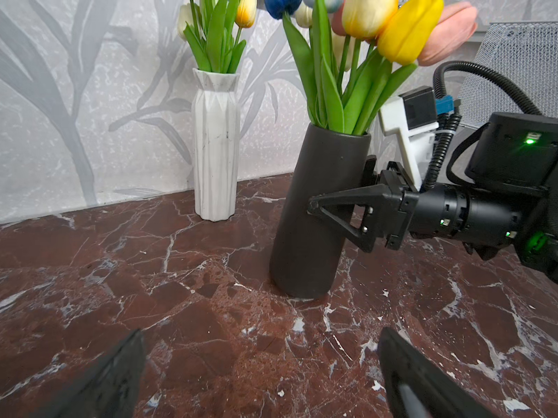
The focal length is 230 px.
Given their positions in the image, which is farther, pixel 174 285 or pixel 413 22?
pixel 174 285

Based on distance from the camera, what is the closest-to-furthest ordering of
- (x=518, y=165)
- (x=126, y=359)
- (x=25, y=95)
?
(x=126, y=359)
(x=518, y=165)
(x=25, y=95)

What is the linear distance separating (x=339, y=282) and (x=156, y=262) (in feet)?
0.943

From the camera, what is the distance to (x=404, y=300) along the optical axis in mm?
374

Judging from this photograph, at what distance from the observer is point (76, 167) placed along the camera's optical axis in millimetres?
418

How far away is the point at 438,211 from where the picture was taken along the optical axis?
9.97 inches

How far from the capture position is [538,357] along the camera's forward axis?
33.6cm

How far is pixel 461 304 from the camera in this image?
388 millimetres

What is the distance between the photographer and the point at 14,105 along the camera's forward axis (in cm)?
33.4

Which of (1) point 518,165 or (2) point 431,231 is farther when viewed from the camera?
(2) point 431,231

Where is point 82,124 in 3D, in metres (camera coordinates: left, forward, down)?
(0.354, 0.395, -0.143)

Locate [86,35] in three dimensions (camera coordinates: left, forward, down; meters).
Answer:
(0.307, 0.349, -0.258)

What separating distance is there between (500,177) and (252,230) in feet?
1.120

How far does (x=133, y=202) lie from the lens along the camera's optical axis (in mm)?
458

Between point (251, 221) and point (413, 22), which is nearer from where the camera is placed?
point (413, 22)

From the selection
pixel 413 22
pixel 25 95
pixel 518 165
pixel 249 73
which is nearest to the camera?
pixel 413 22

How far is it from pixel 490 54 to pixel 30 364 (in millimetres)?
916

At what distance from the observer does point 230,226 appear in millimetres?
450

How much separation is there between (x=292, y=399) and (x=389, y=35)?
32.5cm

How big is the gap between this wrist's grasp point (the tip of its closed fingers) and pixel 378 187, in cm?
19.7

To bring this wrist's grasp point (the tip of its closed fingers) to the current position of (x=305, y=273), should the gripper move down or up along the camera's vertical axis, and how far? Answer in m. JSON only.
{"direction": "down", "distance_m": 0.027}

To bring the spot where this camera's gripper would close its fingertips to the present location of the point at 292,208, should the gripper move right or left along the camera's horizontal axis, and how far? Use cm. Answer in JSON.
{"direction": "right", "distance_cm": 2.4}

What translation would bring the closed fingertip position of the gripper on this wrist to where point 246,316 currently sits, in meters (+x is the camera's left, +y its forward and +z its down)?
(0.035, 0.210, 0.080)

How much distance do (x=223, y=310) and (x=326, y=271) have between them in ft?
0.471

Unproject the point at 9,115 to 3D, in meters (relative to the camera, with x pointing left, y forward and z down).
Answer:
(0.422, 0.335, -0.137)

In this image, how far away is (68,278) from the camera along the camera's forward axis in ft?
0.978

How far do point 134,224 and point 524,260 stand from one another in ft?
1.706
